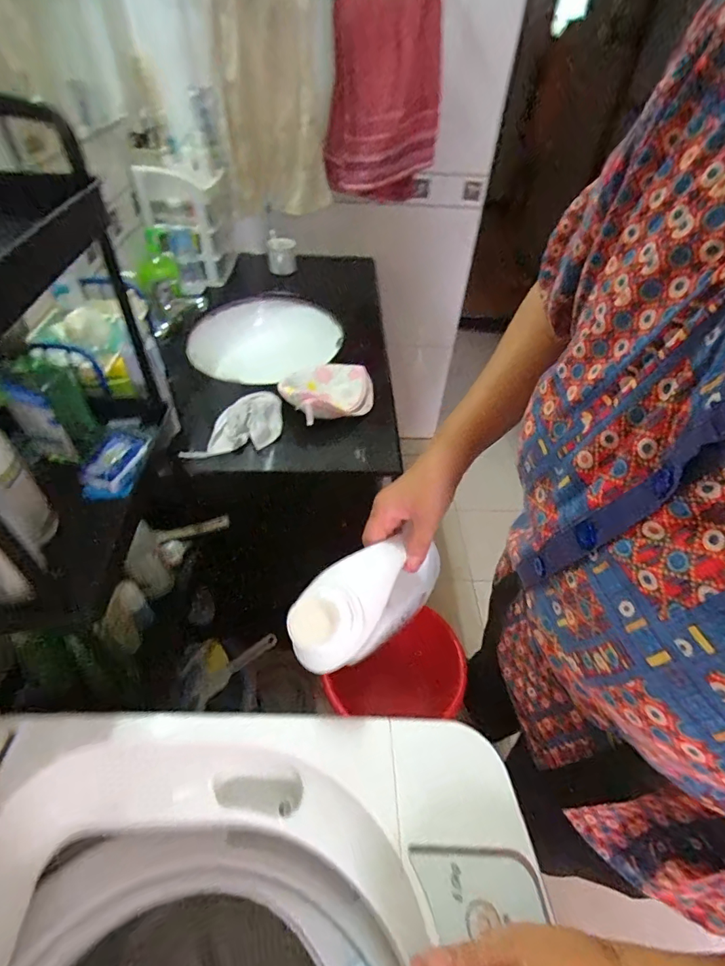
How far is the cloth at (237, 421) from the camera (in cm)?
82.7
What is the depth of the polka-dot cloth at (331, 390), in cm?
90.9
